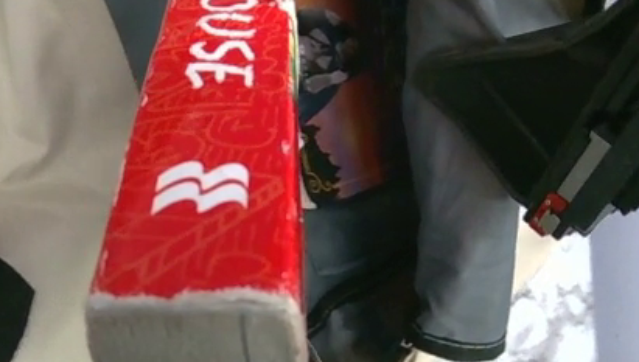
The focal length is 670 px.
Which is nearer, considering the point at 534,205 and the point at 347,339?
the point at 534,205

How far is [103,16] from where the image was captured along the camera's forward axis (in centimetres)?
25.7

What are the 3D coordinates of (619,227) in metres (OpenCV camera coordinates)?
(0.335, 0.054, 0.769)

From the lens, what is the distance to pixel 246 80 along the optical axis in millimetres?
78

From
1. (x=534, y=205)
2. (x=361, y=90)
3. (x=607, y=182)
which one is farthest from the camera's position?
(x=361, y=90)

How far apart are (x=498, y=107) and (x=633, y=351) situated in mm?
614

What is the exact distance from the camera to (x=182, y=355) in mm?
53

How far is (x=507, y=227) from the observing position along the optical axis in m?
0.302

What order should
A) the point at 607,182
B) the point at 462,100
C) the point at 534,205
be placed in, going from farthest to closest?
the point at 462,100
the point at 534,205
the point at 607,182

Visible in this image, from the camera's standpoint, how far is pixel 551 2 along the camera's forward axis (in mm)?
317

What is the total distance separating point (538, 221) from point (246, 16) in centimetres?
18.9

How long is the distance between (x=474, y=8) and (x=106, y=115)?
0.154 m

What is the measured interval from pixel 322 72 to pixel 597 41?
0.446 feet

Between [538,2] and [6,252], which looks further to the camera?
[538,2]

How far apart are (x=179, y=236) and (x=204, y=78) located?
27 millimetres

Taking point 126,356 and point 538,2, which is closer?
point 126,356

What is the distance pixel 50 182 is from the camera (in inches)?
10.42

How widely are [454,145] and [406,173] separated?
0.268ft

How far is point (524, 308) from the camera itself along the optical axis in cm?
62.8

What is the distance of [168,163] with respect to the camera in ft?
0.212

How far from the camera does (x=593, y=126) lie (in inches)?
9.11

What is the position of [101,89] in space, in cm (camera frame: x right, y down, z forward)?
(-8.7, -3.6, 26.9)

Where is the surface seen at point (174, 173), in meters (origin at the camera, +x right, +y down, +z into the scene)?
(-0.014, -0.001, 0.063)
